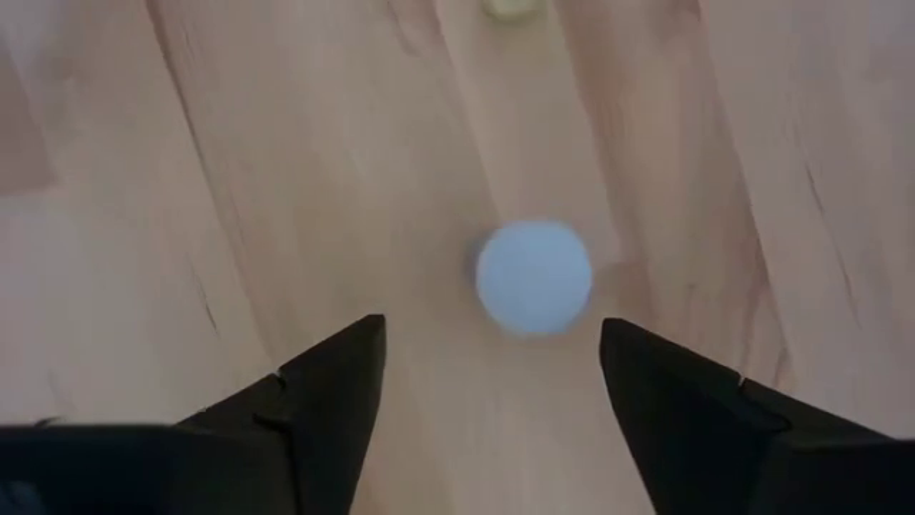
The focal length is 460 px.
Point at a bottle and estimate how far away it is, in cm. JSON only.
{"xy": [533, 279], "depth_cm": 9.7}
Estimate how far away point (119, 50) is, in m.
0.146
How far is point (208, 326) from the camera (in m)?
0.153
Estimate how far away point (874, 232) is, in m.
0.169
